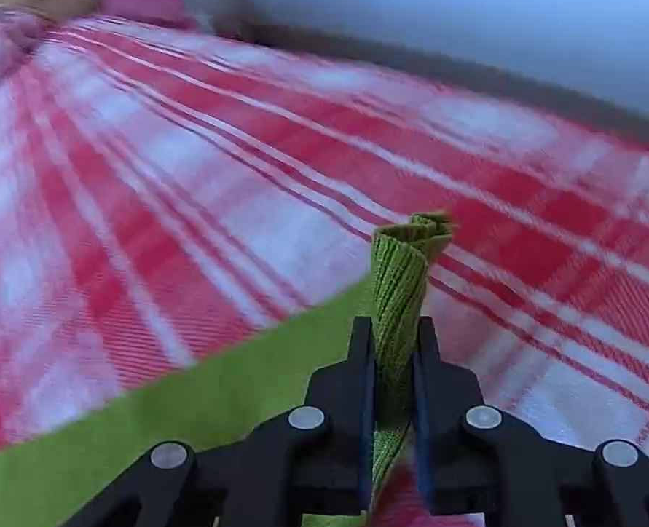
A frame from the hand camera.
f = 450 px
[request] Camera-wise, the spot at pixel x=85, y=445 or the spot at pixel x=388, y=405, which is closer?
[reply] The spot at pixel x=388, y=405
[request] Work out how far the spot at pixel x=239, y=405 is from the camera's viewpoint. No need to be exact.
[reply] Roughly 186 millimeters
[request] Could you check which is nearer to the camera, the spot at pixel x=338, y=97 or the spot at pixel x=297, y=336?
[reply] The spot at pixel x=297, y=336
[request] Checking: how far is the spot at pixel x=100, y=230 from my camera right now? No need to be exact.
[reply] Roughly 307 millimeters
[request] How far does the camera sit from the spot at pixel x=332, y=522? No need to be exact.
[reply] Roughly 139 millimeters
